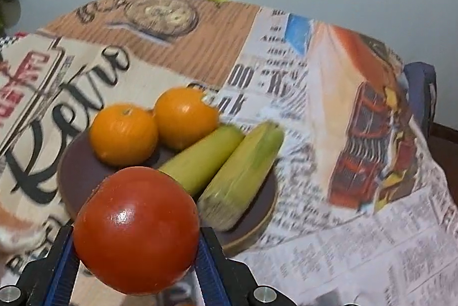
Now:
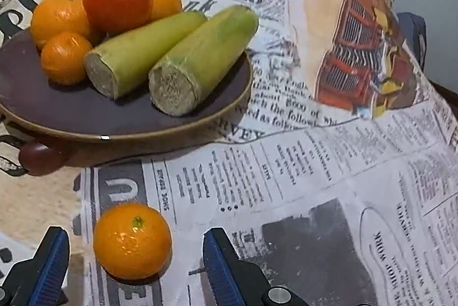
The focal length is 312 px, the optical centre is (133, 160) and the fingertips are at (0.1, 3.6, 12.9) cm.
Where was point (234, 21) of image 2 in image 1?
[266, 143]
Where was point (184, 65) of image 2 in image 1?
[228, 196]
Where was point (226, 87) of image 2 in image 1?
[257, 198]
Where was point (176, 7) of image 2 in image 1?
[216, 121]
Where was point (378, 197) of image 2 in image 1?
[370, 285]
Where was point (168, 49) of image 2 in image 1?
[214, 173]
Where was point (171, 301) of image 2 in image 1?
out of view
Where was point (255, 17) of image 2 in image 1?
[282, 130]
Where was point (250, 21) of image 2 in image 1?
[279, 139]
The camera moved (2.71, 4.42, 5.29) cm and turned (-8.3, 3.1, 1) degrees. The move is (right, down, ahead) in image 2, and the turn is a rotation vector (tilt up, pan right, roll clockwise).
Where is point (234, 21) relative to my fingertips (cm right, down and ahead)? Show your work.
Same point in image 1: (266, 143)
Lens distortion: too large to triangulate
Depth ≈ 19.1 cm
Right of the camera ≈ 6.9 cm
Down from the camera ≈ -9.5 cm
Offset = (right, down, depth) - fingertips = (6.9, -9.5, 19.1) - (0.1, 3.6, 12.9) = (6.8, -13.1, 6.2) cm
Would the fingertips close on that exact spot? no
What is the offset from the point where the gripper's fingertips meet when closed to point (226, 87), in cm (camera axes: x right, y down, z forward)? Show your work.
Same point in image 1: (257, 198)
Lens distortion: too large to triangulate
Depth ≈ 18.7 cm
Right of the camera ≈ 5.9 cm
Down from the camera ≈ -4.6 cm
Offset = (right, down, depth) - fingertips = (5.9, -4.6, 18.7) - (0.1, 3.6, 12.9) = (5.8, -8.2, 5.8) cm
Would the fingertips close on that exact spot? no
